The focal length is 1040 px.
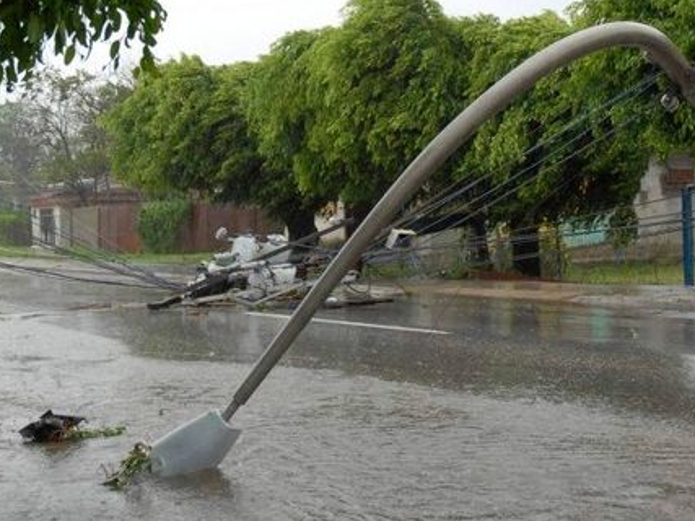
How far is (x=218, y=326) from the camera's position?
47.9 feet

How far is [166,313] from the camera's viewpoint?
16514 mm

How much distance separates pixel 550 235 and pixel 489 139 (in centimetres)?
335

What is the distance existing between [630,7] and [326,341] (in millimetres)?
7124

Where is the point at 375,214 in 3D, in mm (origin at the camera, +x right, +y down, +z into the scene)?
(156, -261, 5816)

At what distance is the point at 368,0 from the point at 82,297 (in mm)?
8361

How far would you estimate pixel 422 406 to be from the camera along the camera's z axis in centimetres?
813

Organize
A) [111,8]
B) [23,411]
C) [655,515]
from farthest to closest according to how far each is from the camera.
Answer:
[23,411] → [655,515] → [111,8]

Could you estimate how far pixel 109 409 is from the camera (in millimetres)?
8504

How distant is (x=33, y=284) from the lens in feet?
81.9

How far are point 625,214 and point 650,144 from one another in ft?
16.8

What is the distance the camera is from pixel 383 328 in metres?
13.9

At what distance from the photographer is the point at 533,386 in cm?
884

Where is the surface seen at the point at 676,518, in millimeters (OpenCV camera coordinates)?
(1578, 1237, 4993)

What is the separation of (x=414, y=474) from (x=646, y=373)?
394 cm

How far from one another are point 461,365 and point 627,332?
3.32 meters

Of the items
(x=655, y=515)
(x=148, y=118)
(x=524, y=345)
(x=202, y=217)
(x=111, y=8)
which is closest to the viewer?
(x=111, y=8)

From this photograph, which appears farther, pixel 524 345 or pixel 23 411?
pixel 524 345

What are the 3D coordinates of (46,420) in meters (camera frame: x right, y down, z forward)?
(-2.11, 1.12, 7.39)

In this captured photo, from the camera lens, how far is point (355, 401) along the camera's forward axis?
8.48 metres

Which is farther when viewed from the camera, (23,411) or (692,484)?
(23,411)

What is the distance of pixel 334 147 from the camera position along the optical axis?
73.3 feet

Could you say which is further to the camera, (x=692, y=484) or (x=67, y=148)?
(x=67, y=148)
